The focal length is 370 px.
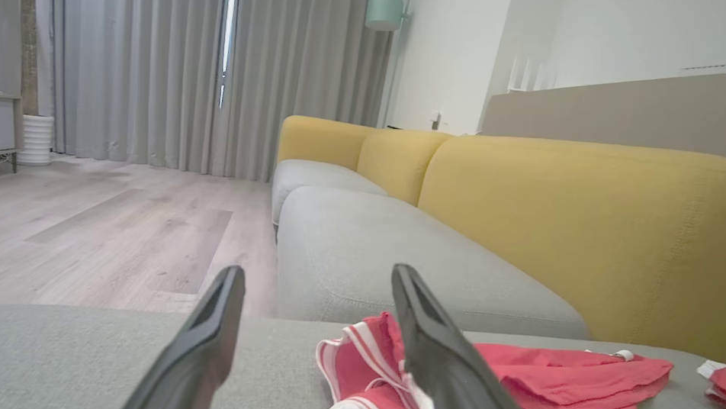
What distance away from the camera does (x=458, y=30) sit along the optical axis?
235.8cm

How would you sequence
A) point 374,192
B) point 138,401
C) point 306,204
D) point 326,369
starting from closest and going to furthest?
point 138,401
point 326,369
point 306,204
point 374,192

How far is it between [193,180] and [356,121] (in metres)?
1.629

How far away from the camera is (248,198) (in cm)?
272.9

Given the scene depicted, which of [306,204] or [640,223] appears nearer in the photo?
[640,223]

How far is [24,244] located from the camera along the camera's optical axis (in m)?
1.228

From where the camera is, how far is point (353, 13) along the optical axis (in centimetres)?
354.0

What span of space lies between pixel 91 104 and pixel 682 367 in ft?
13.191

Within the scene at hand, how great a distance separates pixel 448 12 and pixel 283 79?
1.578 metres

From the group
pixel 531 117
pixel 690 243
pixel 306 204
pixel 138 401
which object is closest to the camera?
pixel 138 401

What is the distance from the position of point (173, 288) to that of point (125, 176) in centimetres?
200.4

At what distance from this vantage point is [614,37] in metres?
1.632

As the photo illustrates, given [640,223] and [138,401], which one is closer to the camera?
[138,401]

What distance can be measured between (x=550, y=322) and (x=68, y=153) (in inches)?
155.79

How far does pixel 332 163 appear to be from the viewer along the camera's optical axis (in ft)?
9.346

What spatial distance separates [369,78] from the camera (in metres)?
3.685

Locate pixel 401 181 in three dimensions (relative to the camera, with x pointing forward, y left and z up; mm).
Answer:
(1935, -188, 113)

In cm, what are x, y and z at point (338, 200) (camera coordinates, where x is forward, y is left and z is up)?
(128.8, 8.4, 1.3)

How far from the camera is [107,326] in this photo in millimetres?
332

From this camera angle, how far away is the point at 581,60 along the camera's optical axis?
1.772 meters

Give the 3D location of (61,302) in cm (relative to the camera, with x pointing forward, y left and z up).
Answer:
(93.4, 86.1, -27.5)

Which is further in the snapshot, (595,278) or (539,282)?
(539,282)

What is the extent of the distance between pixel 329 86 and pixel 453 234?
9.260ft
